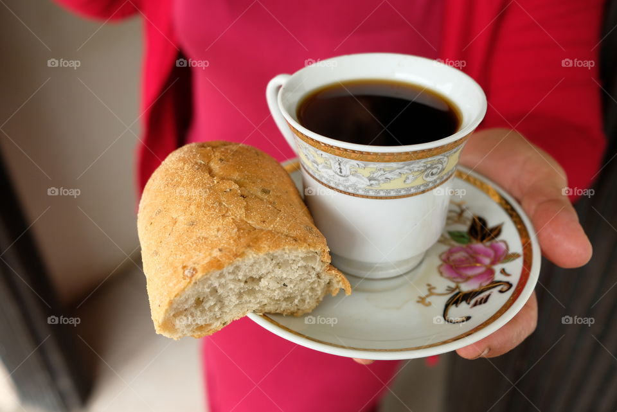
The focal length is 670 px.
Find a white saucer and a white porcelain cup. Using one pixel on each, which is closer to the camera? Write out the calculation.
White saucer: at (431, 286), depth ≈ 28.6 cm
White porcelain cup: at (376, 179), depth ≈ 25.6 cm
Compare the depths: 25.6 < 28.6
Closer: white porcelain cup
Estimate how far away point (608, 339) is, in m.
0.337
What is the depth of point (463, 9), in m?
0.344
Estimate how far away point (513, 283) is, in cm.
27.4
